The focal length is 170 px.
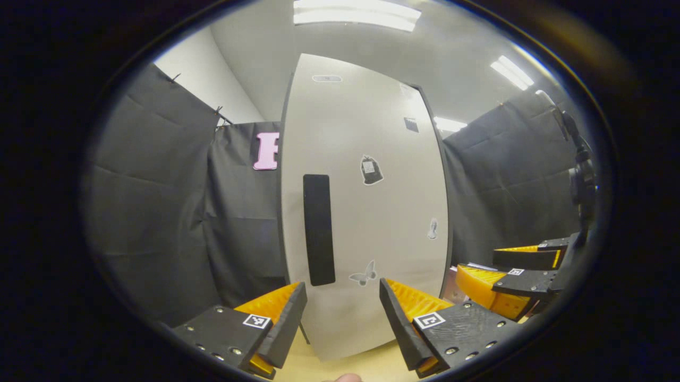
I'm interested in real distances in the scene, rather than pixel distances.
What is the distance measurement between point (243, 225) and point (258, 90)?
230.5 centimetres

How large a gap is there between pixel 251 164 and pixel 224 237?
0.576 m

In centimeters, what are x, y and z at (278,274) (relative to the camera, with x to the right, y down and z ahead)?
(-35.7, 52.6, 84.5)

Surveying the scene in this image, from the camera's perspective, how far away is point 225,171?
957 mm

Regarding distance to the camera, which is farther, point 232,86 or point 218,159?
point 232,86

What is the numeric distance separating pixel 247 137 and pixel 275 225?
790mm

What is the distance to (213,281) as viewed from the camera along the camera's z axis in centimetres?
71.5

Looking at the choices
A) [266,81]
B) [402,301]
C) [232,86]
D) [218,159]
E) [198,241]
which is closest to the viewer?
[402,301]

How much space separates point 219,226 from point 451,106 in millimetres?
3339

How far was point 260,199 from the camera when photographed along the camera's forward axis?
3.213ft

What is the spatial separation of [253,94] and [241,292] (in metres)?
2.815

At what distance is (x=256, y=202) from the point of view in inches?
37.87

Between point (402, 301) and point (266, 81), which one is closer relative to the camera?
point (402, 301)

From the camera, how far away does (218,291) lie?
714 millimetres

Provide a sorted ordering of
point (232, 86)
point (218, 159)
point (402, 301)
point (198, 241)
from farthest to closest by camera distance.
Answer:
point (232, 86), point (218, 159), point (198, 241), point (402, 301)

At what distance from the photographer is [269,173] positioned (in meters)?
1.060

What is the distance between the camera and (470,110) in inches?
72.98

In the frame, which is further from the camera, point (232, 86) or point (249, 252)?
point (232, 86)

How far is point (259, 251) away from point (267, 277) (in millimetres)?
182

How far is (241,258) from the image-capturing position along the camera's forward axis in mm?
820

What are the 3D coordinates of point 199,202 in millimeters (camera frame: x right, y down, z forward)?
(-886, 60, 802)

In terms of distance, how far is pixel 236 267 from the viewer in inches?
31.29

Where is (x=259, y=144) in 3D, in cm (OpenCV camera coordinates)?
(-59.3, -41.9, 110.3)
